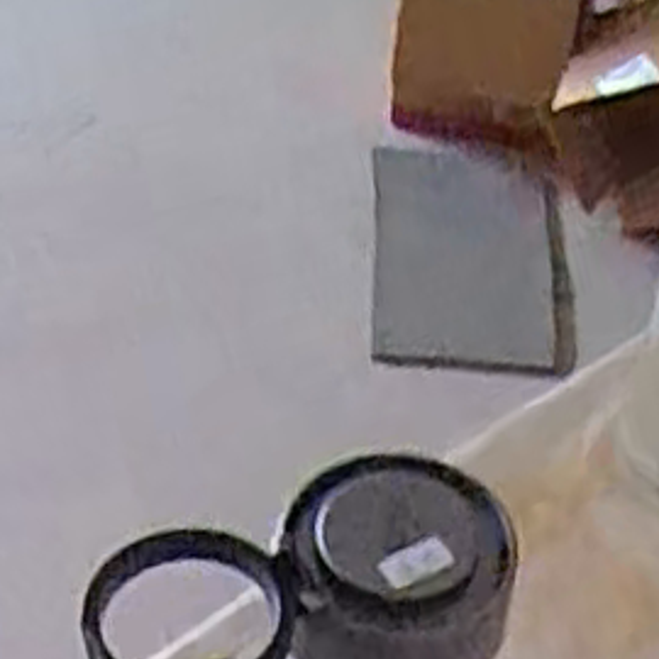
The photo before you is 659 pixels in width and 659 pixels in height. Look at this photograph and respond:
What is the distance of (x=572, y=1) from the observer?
6.433 feet

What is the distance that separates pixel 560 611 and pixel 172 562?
0.254 m

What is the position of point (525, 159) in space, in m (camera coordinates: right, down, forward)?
(0.248, -0.212, 1.986)

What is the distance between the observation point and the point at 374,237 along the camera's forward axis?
6.820 ft

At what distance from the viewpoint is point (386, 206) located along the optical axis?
2042 millimetres

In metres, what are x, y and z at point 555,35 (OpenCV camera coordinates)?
(0.278, -0.359, 1.951)

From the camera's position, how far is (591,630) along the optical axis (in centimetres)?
63.8

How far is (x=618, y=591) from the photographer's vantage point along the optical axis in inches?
25.77

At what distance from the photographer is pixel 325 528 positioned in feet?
1.410

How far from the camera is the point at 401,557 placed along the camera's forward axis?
418 mm

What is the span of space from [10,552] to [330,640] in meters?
1.571

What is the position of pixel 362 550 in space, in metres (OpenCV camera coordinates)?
(0.009, 0.060, 0.420)

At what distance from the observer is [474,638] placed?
42.3cm

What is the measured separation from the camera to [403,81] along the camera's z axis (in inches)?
78.22
